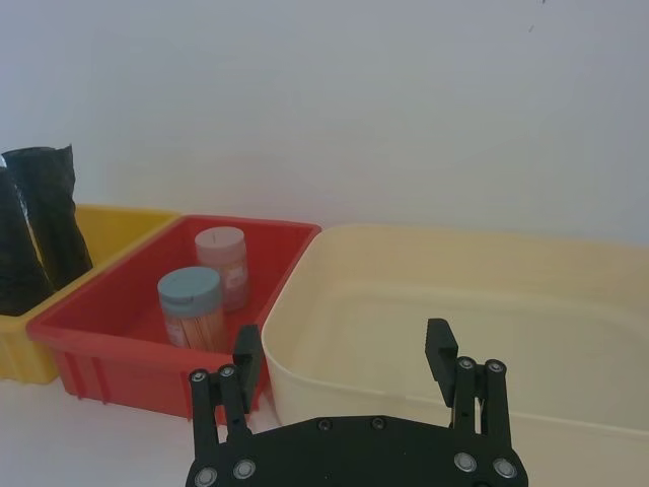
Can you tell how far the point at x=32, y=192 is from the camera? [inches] It's about 15.2 inches away.
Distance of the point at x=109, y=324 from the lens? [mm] The camera is 373 millimeters from the point at x=109, y=324.
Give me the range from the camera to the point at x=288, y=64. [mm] Estimated at 464 millimeters.
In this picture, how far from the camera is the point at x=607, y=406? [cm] Somewhere near 31.8 centimeters.
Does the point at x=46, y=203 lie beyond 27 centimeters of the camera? Yes
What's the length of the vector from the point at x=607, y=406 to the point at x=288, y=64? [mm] roughly 459 millimeters
